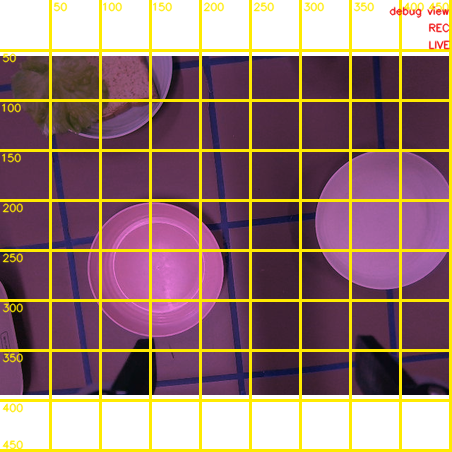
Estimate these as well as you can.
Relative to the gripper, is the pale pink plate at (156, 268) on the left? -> yep
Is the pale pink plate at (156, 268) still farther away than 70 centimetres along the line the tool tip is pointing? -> nope
